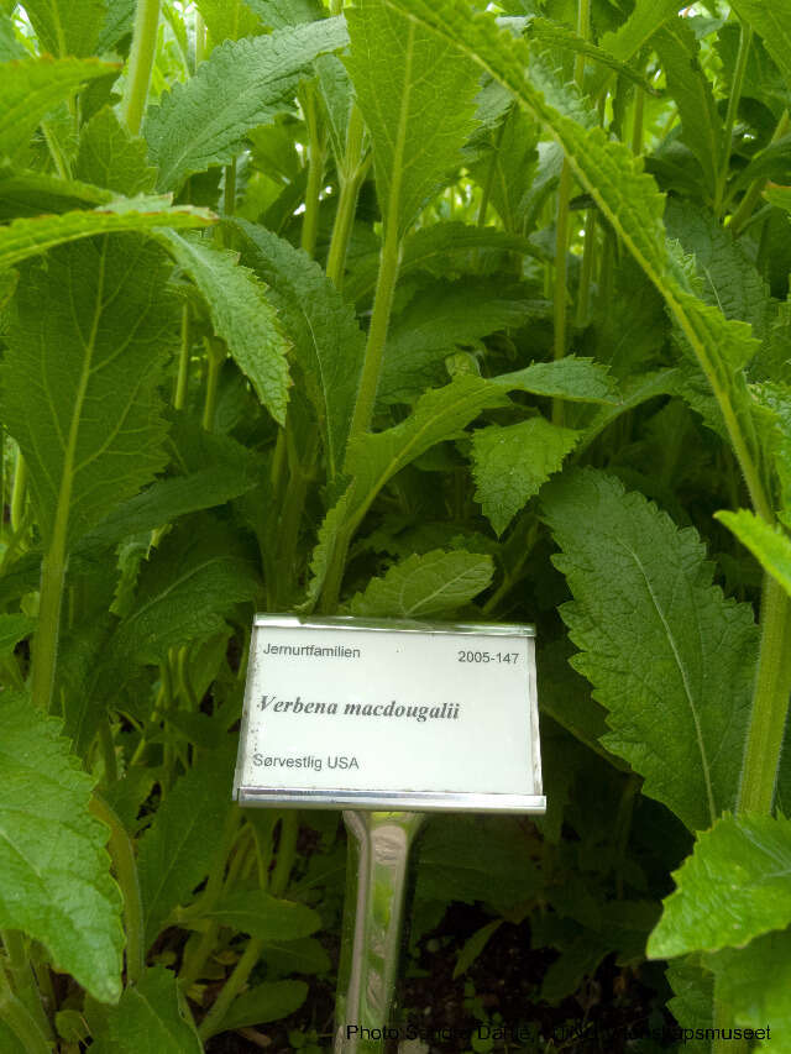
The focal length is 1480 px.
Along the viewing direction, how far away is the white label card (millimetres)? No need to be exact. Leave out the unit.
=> 443
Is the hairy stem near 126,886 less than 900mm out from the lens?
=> Yes.
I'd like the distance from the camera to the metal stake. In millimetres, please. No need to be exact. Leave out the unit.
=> 452
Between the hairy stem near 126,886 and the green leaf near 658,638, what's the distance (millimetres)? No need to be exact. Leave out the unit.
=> 194
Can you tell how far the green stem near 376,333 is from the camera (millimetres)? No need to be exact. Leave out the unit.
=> 470
